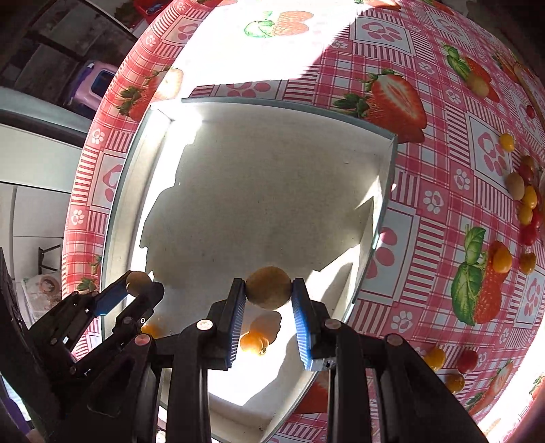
I'd like the distance from the camera to point 109,164.
Options: 391 millimeters | 836 millimeters | 183 millimeters
183 millimeters
How big is the depth gap between point 147,79 and point 384,105?
Options: 28 millimeters | 9 millimeters | 16 millimeters | 49 millimeters
49 millimeters
Along the viewing direction, how far away is point 123,252?
Options: 183 millimeters | 292 millimeters
183 millimeters
Tell me the distance between the camera and point 276,80.
Options: 156 millimeters | 88 millimeters
156 millimeters
Can you tell how far point 227,279 is from the camera?
Options: 156 millimeters | 515 millimeters | 284 millimeters | 935 millimeters
156 millimeters
Please give distance of point 227,279 from point 276,80.
Options: 20 millimeters | 42 millimeters | 87 millimeters | 181 millimeters
181 millimeters
How far does point 131,293 lie from the point of view of this shot?
Options: 150 millimeters | 70 millimeters
150 millimeters
what's the real distance point 131,293 to point 123,252
Options: 57 millimeters | 30 millimeters | 108 millimeters
57 millimeters
